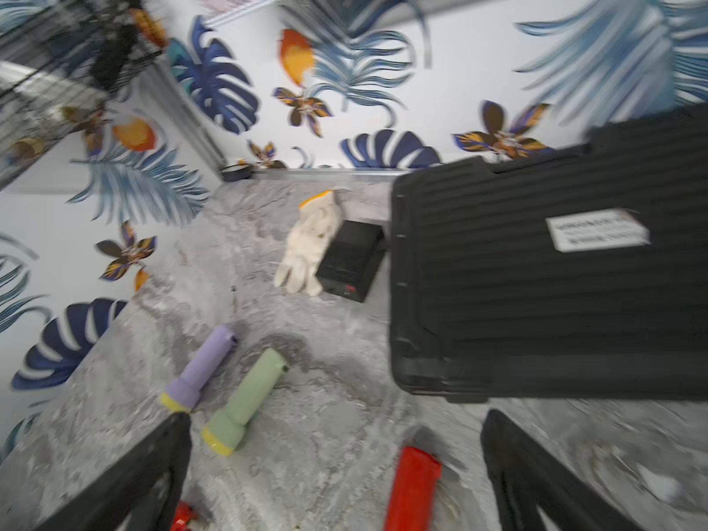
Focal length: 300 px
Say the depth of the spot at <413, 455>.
0.282 meters.
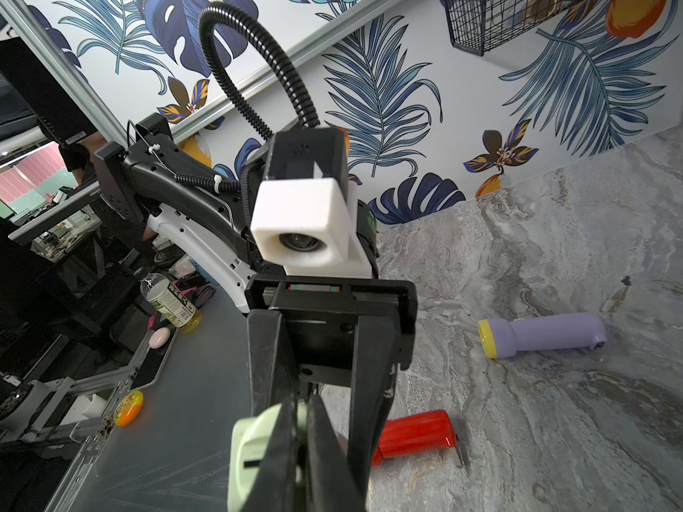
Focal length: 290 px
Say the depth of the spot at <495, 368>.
0.400 meters.
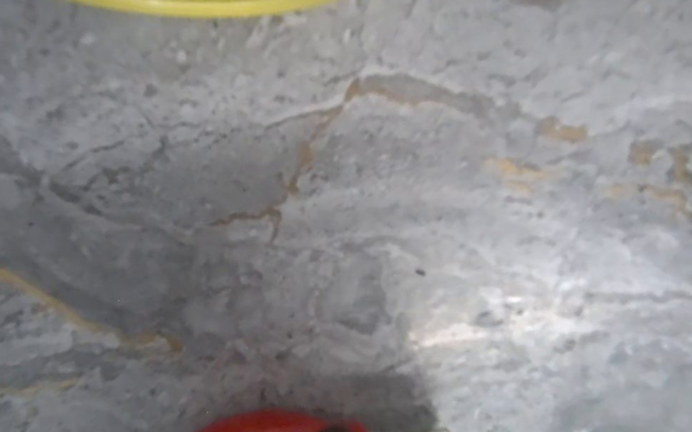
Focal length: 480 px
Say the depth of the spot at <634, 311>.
0.093 meters.
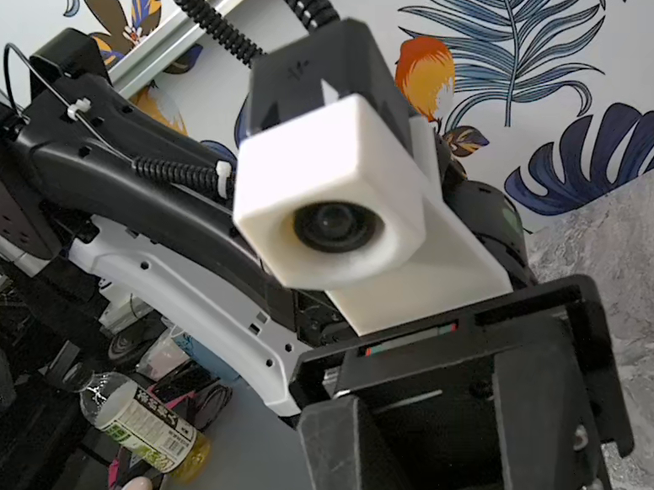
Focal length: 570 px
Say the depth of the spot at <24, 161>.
0.344 meters.
